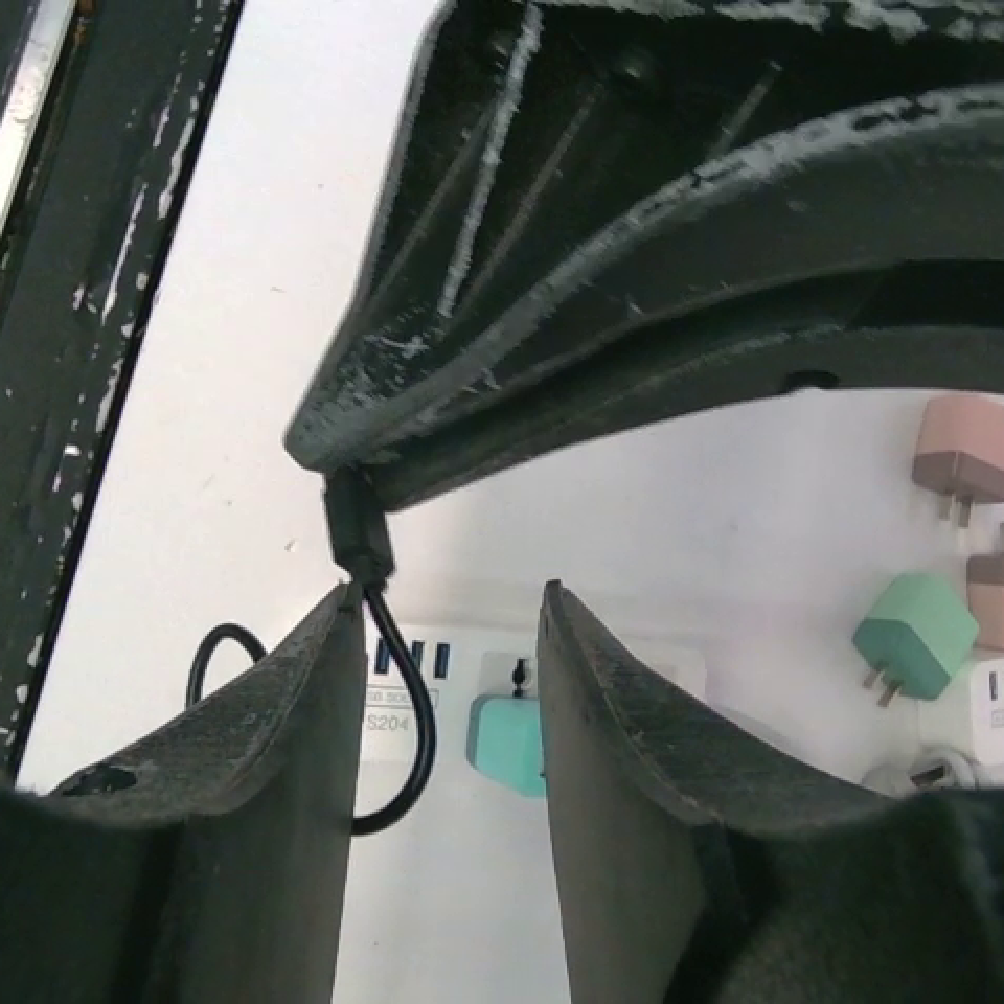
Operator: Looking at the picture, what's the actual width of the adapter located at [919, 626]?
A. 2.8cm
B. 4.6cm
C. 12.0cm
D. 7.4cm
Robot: B. 4.6cm
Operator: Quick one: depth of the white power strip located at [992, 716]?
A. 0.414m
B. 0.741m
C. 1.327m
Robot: A. 0.414m
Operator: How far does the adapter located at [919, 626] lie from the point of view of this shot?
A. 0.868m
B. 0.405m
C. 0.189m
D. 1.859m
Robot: B. 0.405m
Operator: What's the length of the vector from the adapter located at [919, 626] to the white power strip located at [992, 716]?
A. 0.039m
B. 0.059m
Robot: B. 0.059m
